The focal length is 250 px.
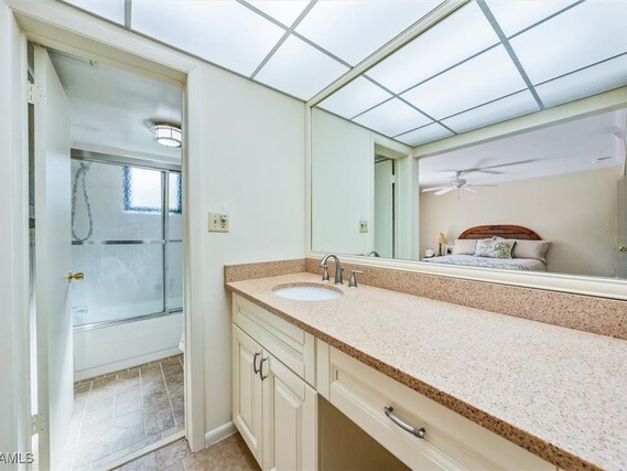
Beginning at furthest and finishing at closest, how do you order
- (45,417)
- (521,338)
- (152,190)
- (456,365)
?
(152,190), (45,417), (521,338), (456,365)

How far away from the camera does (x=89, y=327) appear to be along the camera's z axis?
6.70 ft

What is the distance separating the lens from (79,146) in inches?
88.5

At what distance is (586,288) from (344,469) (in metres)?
0.94

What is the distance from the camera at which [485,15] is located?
3.13 feet

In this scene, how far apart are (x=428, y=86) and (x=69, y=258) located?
225 centimetres

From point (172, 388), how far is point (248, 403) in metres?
1.02

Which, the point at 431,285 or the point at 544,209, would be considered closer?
the point at 544,209

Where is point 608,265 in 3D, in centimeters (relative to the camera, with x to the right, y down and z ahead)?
(84, 8, 73)

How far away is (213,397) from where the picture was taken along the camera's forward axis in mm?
1311

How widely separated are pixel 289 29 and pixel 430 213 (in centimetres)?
103

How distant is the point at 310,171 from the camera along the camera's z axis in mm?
1705

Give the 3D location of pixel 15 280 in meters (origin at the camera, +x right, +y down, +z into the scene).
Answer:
(-1.07, 0.16, 0.88)

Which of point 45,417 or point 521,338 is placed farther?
point 45,417

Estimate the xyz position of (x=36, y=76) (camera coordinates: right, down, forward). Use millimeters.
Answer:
(-1144, -655, 1008)

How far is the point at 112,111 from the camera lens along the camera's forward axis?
5.84 feet

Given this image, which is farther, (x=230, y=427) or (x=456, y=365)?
(x=230, y=427)

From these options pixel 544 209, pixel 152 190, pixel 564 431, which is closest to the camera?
pixel 564 431

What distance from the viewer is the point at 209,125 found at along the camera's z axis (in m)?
1.31

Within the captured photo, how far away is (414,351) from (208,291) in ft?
3.51

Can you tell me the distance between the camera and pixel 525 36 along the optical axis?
3.00 feet

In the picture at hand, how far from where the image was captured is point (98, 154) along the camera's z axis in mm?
2342

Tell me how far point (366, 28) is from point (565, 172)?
3.14 feet
